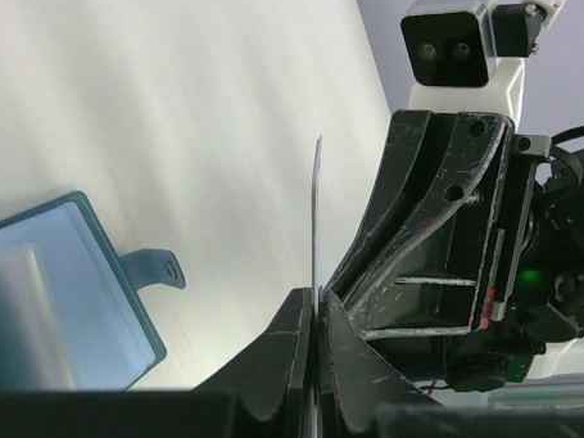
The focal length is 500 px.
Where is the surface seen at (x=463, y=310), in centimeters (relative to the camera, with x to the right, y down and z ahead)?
(7.6, 4.0, 21.8)

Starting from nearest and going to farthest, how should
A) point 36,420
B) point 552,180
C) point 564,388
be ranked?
point 36,420 < point 552,180 < point 564,388

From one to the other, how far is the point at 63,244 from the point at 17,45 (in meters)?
0.104

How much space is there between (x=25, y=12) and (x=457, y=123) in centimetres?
22.5

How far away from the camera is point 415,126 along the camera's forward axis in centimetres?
23.7

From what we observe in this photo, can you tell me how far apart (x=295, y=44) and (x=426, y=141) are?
1.026 feet

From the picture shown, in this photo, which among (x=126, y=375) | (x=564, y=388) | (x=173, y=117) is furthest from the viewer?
(x=564, y=388)

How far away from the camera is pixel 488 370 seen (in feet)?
1.346

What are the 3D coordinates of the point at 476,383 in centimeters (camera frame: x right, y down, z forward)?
(15.8, 14.1, 41.7)

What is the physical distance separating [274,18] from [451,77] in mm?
284

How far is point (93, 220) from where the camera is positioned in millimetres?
264

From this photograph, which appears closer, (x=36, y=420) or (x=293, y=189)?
(x=36, y=420)

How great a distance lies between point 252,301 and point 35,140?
0.181m

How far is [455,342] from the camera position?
0.434 meters

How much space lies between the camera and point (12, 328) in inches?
8.33

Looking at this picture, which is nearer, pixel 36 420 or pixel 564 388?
pixel 36 420

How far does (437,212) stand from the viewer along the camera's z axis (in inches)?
8.21

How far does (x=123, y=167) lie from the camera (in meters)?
0.297

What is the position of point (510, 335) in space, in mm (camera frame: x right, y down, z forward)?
(181, 97, 405)

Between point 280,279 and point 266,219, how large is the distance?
50 millimetres

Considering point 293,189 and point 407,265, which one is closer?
point 407,265

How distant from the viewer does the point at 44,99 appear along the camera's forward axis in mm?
264

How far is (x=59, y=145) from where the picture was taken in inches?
10.42
